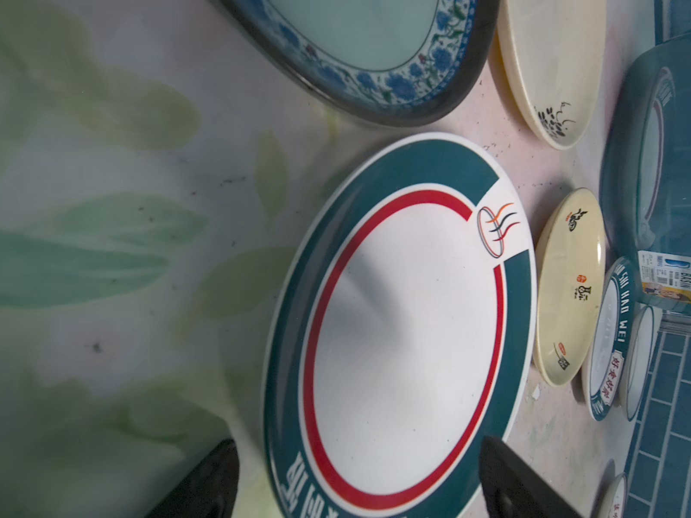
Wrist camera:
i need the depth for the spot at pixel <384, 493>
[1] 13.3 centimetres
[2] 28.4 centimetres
1
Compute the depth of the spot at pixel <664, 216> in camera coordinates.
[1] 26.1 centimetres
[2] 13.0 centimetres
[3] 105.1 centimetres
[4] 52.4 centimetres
1
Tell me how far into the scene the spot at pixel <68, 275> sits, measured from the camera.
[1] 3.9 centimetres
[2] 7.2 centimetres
2
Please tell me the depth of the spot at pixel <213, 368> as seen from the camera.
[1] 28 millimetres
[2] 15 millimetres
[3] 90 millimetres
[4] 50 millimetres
3
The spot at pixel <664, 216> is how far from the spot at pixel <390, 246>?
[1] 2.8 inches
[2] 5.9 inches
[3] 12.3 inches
3
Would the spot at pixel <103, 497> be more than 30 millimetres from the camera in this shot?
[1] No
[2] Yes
2
